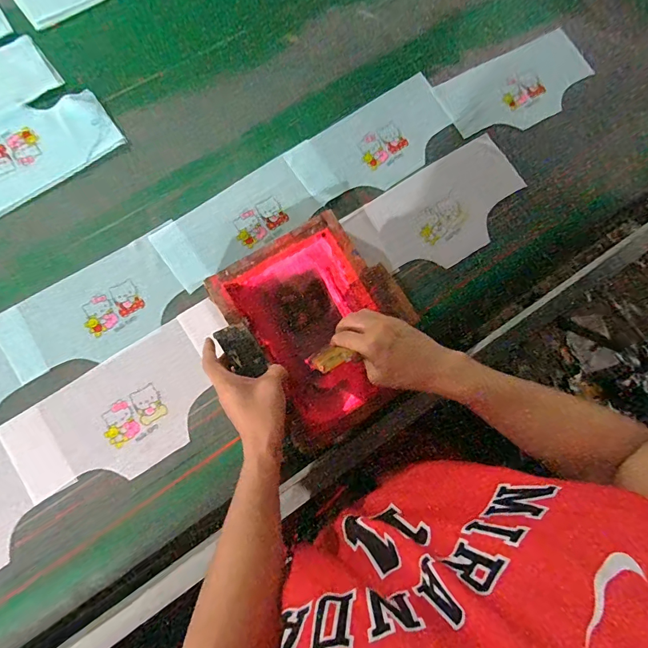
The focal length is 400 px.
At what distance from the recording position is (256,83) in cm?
67.0

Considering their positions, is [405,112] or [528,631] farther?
[405,112]

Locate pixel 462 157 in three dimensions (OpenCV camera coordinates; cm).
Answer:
(21.7, -26.1, 62.9)

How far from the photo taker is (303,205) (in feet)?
1.971

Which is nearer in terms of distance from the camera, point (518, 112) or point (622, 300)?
point (518, 112)

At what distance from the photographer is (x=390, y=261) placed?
596 mm

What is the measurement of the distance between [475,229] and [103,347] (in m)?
0.566

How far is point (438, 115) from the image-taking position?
2.121ft

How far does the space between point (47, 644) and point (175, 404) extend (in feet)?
1.103

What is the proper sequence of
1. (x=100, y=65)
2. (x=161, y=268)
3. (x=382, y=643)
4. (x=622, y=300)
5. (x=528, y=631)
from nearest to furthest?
(x=528, y=631), (x=382, y=643), (x=161, y=268), (x=100, y=65), (x=622, y=300)

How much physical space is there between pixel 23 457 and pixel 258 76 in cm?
66.2

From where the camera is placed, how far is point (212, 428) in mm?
534

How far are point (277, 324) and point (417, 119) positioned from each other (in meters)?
0.402

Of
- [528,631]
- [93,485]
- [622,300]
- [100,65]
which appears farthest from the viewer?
[622,300]

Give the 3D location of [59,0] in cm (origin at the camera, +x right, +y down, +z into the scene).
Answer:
(-42.3, -51.8, 64.4)

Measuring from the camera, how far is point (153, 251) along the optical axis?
57.1 cm

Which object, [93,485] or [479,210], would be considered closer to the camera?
[93,485]

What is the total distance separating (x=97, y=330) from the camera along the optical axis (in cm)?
54.1

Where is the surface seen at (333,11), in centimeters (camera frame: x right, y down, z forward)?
(1.6, -53.7, 69.3)

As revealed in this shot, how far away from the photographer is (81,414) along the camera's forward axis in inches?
20.33

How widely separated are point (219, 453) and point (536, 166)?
67.7 cm

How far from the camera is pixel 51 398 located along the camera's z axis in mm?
518

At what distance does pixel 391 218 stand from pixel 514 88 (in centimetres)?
32.0
